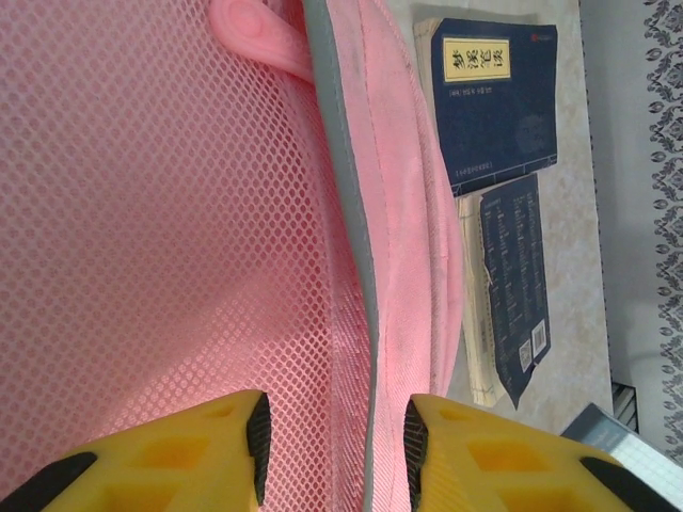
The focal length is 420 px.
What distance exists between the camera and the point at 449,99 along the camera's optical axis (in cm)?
31.7

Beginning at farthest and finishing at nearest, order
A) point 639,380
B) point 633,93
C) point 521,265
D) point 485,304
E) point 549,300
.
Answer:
point 639,380 → point 633,93 → point 549,300 → point 521,265 → point 485,304

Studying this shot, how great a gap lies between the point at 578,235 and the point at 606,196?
0.433 ft

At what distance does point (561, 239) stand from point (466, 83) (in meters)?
0.231

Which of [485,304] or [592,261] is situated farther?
[592,261]

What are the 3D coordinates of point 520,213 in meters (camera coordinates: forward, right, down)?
(0.378, 0.168, -0.041)

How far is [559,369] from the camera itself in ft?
1.559

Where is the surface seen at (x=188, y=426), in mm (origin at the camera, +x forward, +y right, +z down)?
(75, -26, 30)

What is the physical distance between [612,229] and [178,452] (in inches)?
25.80

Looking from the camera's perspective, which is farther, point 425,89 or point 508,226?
point 508,226

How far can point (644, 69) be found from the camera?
491 millimetres

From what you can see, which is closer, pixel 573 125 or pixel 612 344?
pixel 573 125

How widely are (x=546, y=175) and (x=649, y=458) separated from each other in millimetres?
298

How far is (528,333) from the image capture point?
398 mm

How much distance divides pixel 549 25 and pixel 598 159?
24.2 cm

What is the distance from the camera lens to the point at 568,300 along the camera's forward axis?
47.9 centimetres

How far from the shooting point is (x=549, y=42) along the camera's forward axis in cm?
39.5

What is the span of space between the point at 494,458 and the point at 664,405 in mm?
722

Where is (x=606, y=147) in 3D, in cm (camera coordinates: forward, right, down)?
(54.7, 35.9, -14.7)

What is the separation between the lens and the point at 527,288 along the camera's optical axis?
39.3 cm

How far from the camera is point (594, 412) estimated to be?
0.701 ft

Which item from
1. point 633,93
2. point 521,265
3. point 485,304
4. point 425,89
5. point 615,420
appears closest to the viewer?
point 615,420

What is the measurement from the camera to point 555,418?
0.477 meters
